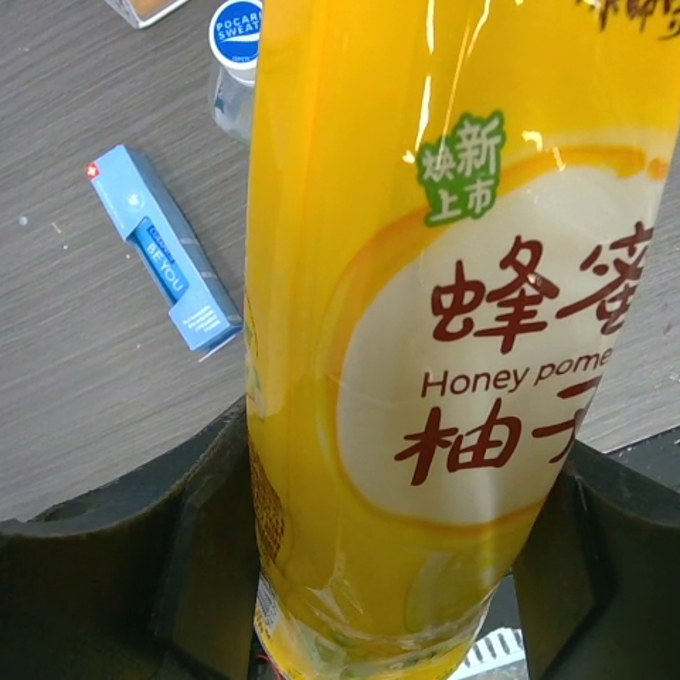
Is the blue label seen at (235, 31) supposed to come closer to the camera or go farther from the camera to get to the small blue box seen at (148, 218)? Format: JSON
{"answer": "farther"}

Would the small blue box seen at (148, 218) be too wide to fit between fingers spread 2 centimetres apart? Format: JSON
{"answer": true}

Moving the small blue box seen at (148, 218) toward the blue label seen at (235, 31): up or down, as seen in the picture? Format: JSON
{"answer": "up"}

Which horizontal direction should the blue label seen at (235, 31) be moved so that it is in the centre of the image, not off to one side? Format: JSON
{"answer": "right"}

